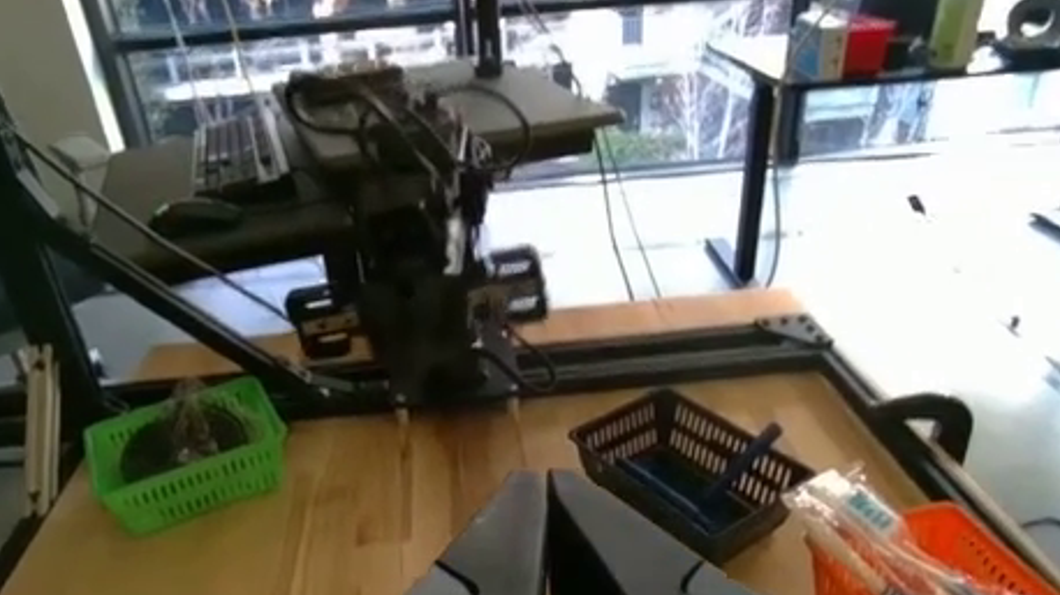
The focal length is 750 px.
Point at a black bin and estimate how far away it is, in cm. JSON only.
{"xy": [660, 434], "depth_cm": 65.9}
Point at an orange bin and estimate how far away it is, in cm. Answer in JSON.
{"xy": [954, 538], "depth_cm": 48.8}
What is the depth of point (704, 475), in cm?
62.3
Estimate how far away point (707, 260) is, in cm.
307.3
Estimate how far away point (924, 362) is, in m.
2.38
